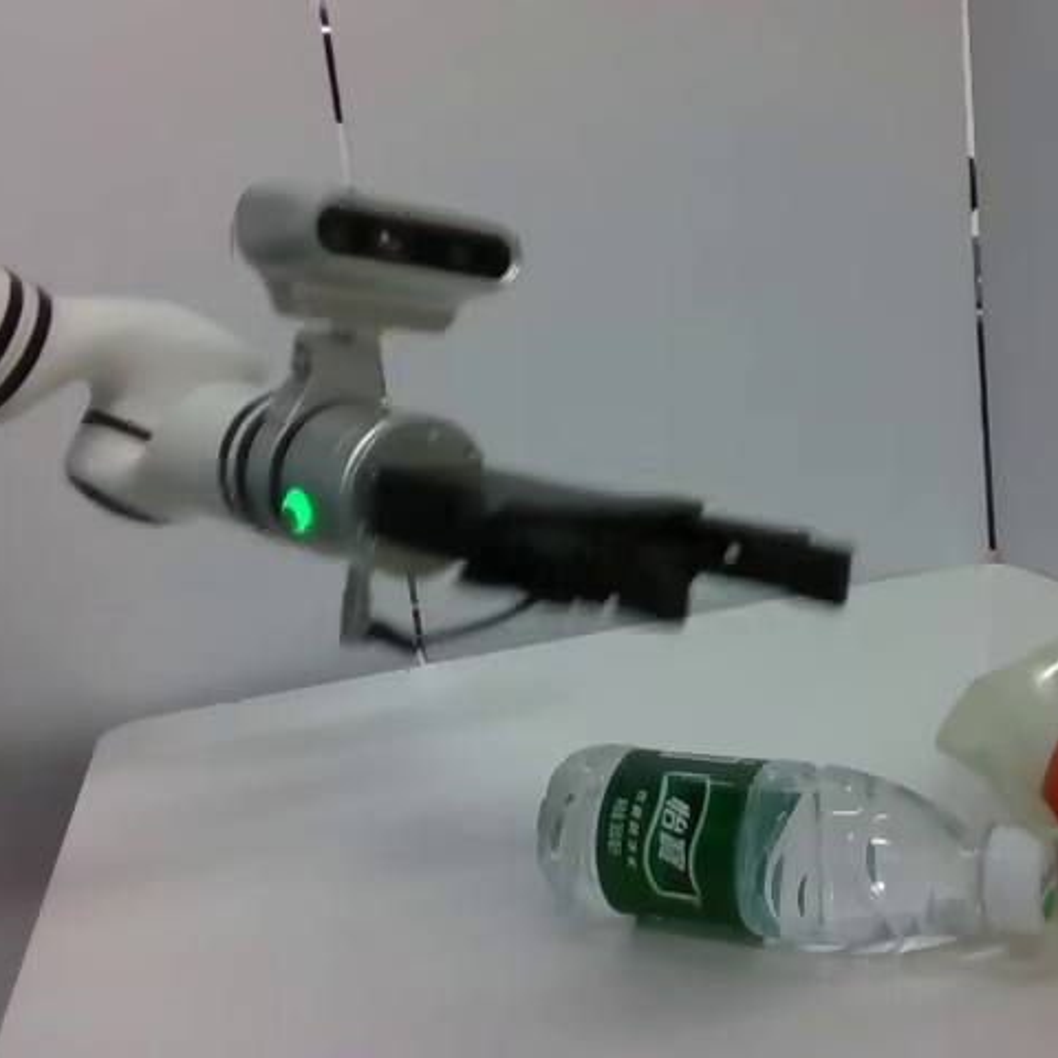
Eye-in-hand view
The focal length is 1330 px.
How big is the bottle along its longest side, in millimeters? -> Estimated 184 millimetres.
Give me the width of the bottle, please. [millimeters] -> My estimate is 63 millimetres.
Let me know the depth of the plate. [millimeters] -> 550 millimetres or so.
